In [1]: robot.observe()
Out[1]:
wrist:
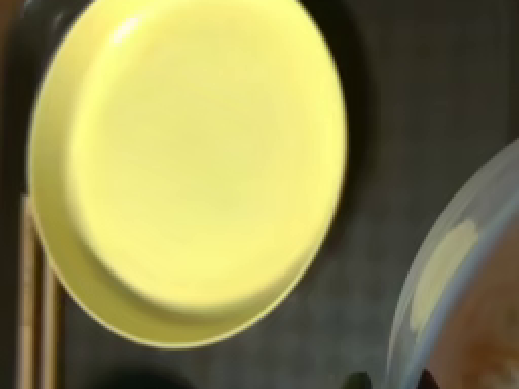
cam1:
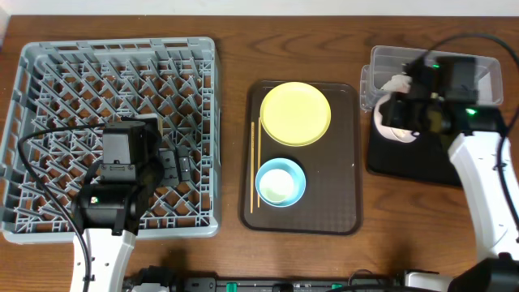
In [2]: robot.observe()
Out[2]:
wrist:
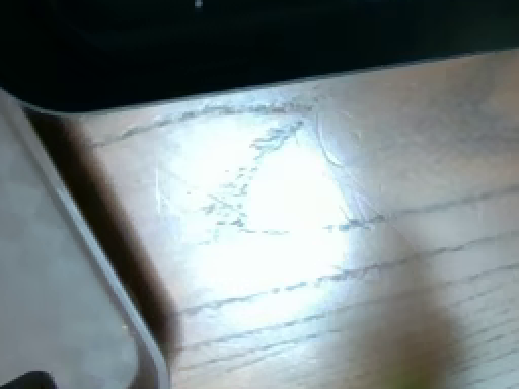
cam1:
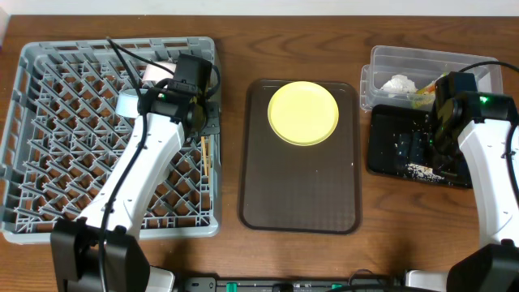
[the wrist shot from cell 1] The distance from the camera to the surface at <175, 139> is thirty-four centimetres.
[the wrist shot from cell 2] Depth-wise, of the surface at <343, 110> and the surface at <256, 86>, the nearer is the surface at <256, 86>.
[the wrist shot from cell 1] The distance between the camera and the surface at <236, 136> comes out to thirty-two centimetres.
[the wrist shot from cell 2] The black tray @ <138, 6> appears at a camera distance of twenty-one centimetres.
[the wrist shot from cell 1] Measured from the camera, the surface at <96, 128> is thirty-seven centimetres away.
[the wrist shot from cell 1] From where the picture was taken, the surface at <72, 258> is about thirty-six centimetres away.
